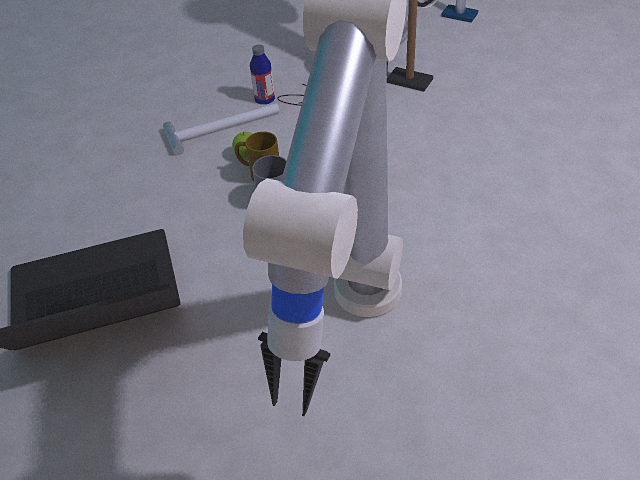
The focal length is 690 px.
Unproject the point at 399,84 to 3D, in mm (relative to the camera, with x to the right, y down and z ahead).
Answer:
(212, -414, 1848)

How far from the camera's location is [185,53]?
2.029 metres

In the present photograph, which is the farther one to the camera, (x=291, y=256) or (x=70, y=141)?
(x=70, y=141)

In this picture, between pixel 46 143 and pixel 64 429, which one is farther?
pixel 46 143

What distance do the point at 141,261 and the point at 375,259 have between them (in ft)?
1.678

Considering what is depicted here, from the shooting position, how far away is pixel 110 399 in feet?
4.035

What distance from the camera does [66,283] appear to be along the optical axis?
4.627 ft

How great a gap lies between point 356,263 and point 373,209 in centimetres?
14.8

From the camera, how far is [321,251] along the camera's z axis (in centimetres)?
78.1

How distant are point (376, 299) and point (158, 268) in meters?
0.457

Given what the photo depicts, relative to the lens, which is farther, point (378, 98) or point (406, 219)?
point (406, 219)

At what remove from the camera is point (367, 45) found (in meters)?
0.863

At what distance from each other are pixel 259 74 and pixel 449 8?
2.287 feet

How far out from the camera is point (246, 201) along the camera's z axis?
1.570 m

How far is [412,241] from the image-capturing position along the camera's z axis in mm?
1456

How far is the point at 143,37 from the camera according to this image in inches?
82.97

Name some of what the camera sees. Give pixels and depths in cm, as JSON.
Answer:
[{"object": "hammer", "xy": [214, 126], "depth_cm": 174.1}, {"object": "laptop", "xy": [88, 286], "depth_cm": 140.1}]

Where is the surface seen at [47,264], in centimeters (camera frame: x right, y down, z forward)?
(-57.0, 5.1, 145.2)
